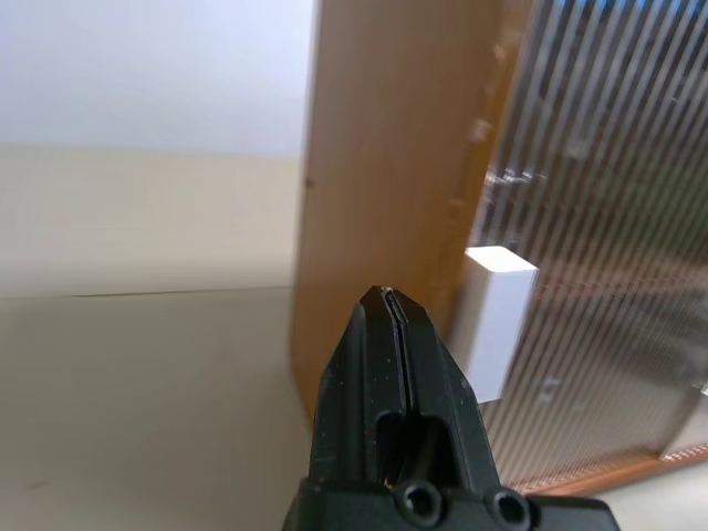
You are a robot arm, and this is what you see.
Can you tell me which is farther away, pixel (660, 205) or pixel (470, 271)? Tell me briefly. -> That's pixel (660, 205).
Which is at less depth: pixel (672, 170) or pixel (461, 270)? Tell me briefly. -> Pixel (461, 270) is closest.
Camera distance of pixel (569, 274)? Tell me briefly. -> It's roughly 5.6 inches from the lens.
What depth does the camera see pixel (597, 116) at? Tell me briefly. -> 4.6 inches or so.
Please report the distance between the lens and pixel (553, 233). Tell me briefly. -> About 5.1 inches from the camera.
